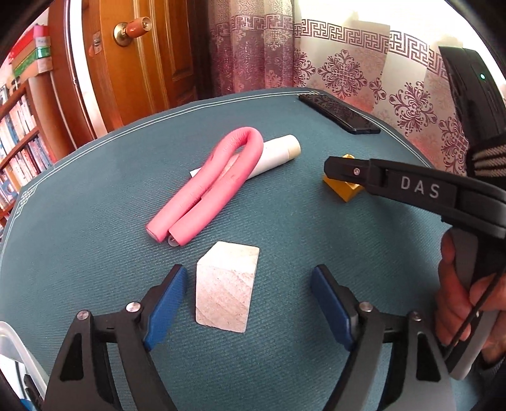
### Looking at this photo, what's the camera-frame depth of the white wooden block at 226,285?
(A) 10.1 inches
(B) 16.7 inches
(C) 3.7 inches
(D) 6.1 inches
C

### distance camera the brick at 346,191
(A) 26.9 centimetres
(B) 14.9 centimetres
B

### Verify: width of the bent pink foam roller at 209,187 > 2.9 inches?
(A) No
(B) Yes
A

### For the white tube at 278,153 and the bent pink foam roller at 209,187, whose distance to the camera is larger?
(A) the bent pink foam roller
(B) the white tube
B

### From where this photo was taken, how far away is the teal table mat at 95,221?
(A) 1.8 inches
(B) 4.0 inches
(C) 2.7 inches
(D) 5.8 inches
D

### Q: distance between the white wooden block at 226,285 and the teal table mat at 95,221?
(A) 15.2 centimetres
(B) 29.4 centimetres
A

